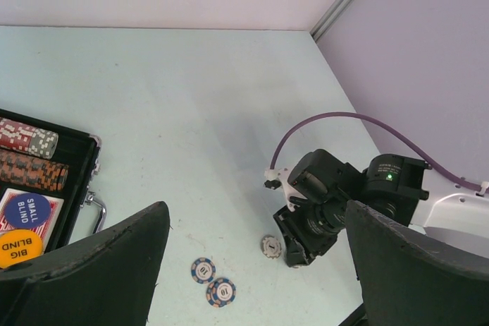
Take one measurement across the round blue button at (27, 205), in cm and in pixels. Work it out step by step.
Actual size ~ 4.7 cm
Edge pixels: (27, 192), (27, 228)
Size in the image = 228 - 192 = 36 px
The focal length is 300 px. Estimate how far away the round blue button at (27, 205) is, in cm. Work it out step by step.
Distance = focal length * actual size / size in the image = 300 * 4.7 / 36 = 39.2 cm
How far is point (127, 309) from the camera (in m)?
0.10
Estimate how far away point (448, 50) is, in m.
0.71
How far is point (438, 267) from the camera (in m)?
0.07
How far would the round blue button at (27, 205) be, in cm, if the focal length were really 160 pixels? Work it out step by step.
Distance = focal length * actual size / size in the image = 160 * 4.7 / 36 = 20.9 cm
